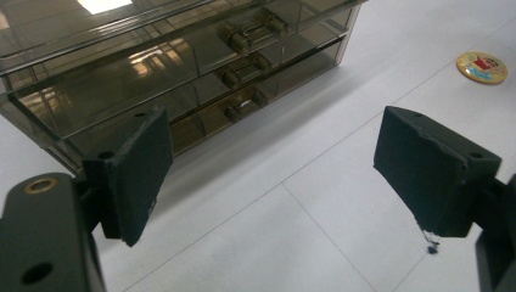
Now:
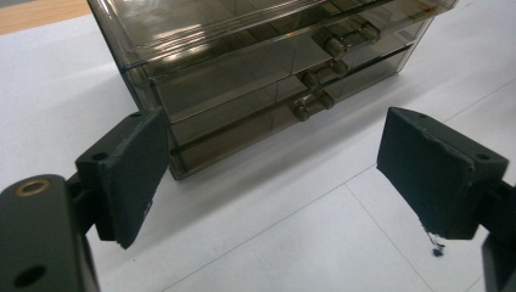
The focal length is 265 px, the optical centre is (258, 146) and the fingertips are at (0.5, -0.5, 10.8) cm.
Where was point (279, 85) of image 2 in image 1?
[196, 87]
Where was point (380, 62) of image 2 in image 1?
[314, 56]
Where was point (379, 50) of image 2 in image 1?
[311, 42]
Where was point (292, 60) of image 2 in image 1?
[195, 60]
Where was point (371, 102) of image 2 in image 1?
[311, 97]
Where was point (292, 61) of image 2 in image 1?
[196, 61]
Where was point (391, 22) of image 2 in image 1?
[308, 14]
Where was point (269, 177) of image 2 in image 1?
[203, 183]
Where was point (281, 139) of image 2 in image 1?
[217, 143]
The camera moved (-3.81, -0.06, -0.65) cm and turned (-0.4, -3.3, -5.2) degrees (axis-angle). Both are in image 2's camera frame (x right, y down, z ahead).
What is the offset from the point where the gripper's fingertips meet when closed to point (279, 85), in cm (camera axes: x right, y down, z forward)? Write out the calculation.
In image 1: (196, 87)
Lens distortion: small
Without the rotation = (196, 87) rotated by (0.4, 3.3, 5.2) degrees = (217, 81)
Disparity in x = 217 - 279 = -62 px
Pixels from centre = 217 - 258 = -41 px
Depth = (focal length * move right - pixels from centre * move ahead) / disparity = (265 * (-3.81) - (-41) * (-0.65)) / (-62) = (-1009.65 - 26.65) / (-62) = -1036.3 / (-62) = 16.7 cm
Right of the camera = (x - centre x) * depth / focal length = (279 - 258) * 16.7 / 265 = 1.3 cm
Down from the camera = (y - centre y) * depth / focal length = (85 - 146) * 16.7 / 265 = -3.8 cm
Offset = (right, down, depth) - fingertips = (1.3, -3.8, 16.7) - (0.5, -0.5, 10.8) = (0.8, -3.3, 5.9) cm
Would closing now pinch that exact spot? no
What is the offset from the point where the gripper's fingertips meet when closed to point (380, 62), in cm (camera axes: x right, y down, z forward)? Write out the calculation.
In image 1: (314, 56)
Lens distortion: small
Without the rotation = (314, 56) rotated by (0.4, 3.3, 5.2) degrees = (338, 59)
Disparity in x = 338 - 380 = -42 px
Pixels from centre = 338 - 258 = 80 px
Depth = (focal length * move right - pixels from centre * move ahead) / disparity = (265 * (-3.81) - 80 * (-0.65)) / (-42) = (-1009.65 - (-52)) / (-42) = -957.65 / (-42) = 22.8 cm
Right of the camera = (x - centre x) * depth / focal length = (380 - 258) * 22.8 / 265 = 10.5 cm
Down from the camera = (y - centre y) * depth / focal length = (62 - 146) * 22.8 / 265 = -7.2 cm
Offset = (right, down, depth) - fingertips = (10.5, -7.2, 22.8) - (0.5, -0.5, 10.8) = (10.0, -6.7, 12.0) cm
Would closing now pinch that exact spot? no
